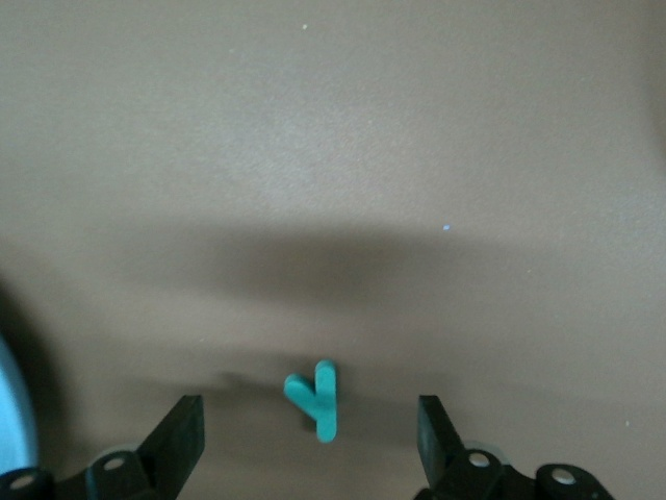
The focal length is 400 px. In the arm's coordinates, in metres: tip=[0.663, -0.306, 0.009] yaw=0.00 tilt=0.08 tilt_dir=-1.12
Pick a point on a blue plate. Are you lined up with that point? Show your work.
Blue plate: pixel (17, 419)
Spot straight below the gripper: (311, 392)
Offset right in the picture: about -0.110 m
Offset up in the picture: about 0.005 m, after correcting for the viewing angle (in raw pixels, the point is below the landing spot)
Picture right, in the arm's axes = (cos(yaw), sin(yaw)) = (cos(0.00), sin(0.00)) = (1.000, 0.000)
Picture up, in the arm's axes = (-sin(yaw), cos(yaw)) = (0.000, 1.000)
Move = offset right * picture right + offset up * picture up = -0.110 * (1.000, 0.000) + 0.005 * (0.000, 1.000) = (-0.110, 0.005) m
New position = tip + move = (0.663, -0.306) + (-0.110, 0.005) = (0.553, -0.301) m
Length of the move = sqrt((-0.110)^2 + 0.005^2) = 0.110 m
Lined up (within 0.02 m)? 0.110 >= 0.02, so no
